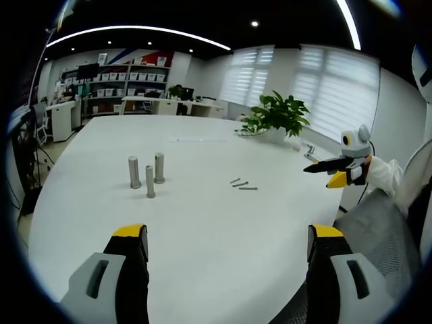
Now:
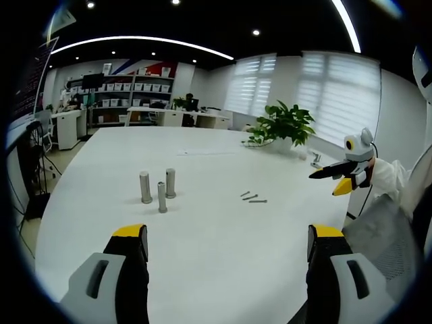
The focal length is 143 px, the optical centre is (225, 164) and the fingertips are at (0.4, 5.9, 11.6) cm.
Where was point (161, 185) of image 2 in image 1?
[149, 169]
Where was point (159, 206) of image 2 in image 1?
[147, 191]
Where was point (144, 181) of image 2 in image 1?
[133, 166]
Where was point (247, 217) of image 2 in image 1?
[238, 206]
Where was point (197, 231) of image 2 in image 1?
[185, 217]
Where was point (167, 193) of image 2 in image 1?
[155, 178]
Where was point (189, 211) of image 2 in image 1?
[177, 197]
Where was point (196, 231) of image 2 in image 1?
[184, 216]
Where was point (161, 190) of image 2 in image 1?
[149, 174]
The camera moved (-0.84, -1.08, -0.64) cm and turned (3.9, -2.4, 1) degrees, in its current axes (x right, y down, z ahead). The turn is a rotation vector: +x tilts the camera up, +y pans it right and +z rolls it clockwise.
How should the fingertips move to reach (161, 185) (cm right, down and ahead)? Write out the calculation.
In image 1: (149, 169)
Lens distortion: small
Without the rotation = (149, 169) rotated by (-3.9, 2.4, -1) degrees = (156, 180)
Parallax in x = 156 - 161 = -5 px, too small to triangulate
Depth ~ 23.1 cm
Right of the camera ~ -11.1 cm
Down from the camera ~ 3.7 cm
Offset = (right, down, depth) - fingertips = (-11.1, 3.7, 23.1) - (0.4, 5.9, 11.6) = (-11.5, -2.2, 11.5) cm
If I closed now, would that point be between the fingertips? no
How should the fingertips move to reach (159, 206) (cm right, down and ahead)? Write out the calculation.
In image 1: (147, 191)
Lens distortion: too large to triangulate
Depth ~ 24.6 cm
Right of the camera ~ -12.6 cm
Down from the camera ~ 7.9 cm
Offset = (right, down, depth) - fingertips = (-12.6, 7.9, 24.6) - (0.4, 5.9, 11.6) = (-13.0, 2.0, 13.0) cm
If I closed now, would that point be between the fingertips? no
